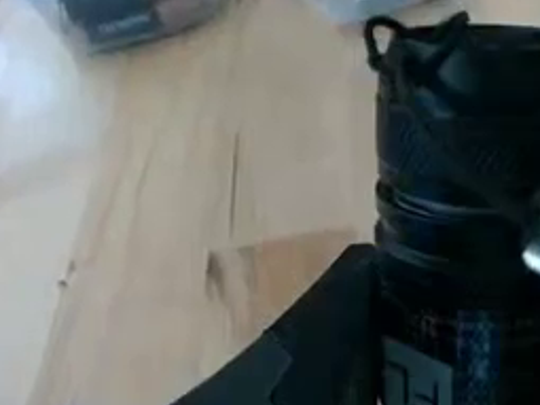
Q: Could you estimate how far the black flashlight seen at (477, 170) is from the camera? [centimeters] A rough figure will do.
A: 8 cm.
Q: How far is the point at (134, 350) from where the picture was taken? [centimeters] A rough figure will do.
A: 21 cm.
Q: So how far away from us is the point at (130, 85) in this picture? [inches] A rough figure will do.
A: 12 in.
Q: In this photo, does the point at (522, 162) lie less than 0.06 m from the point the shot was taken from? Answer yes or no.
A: No.
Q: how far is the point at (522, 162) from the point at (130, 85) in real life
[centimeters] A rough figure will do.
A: 24 cm.
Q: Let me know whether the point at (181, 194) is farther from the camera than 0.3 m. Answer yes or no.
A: No.
